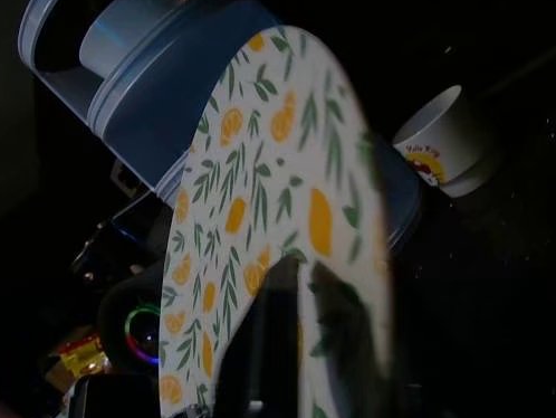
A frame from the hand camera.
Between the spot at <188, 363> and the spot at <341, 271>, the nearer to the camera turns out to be the spot at <341, 271>.
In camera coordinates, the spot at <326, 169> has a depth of 4.3 in.
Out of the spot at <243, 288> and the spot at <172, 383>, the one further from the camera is the spot at <172, 383>.
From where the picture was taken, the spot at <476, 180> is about 16.5 in away.
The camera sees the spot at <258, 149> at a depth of 6.2 in.
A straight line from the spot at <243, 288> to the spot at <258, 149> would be 1.9 in long.
